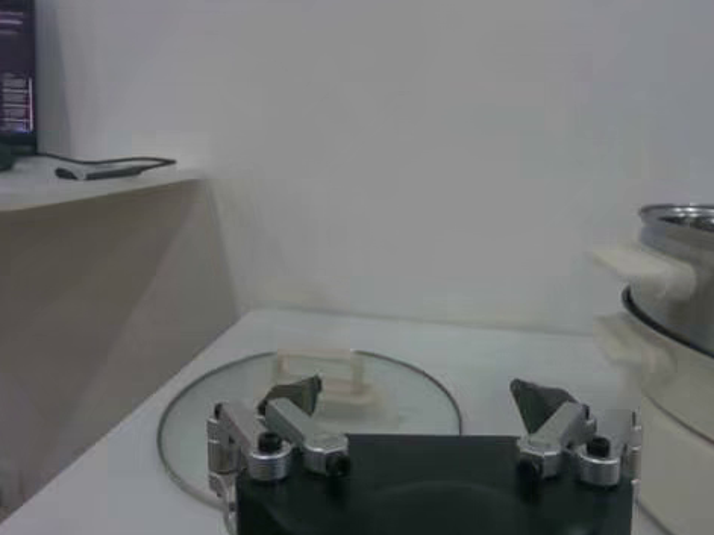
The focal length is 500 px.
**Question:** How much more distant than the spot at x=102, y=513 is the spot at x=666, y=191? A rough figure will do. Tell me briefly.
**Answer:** It's 10 inches farther away.

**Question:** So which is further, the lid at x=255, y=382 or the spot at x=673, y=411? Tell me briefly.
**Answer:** Looks like the lid at x=255, y=382.

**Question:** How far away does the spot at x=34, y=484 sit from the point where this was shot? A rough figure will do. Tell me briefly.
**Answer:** Around 38 inches.

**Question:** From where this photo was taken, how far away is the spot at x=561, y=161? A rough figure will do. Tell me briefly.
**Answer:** Depth: 26 inches.

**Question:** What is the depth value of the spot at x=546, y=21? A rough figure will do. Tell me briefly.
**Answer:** Somewhere near 24 inches.

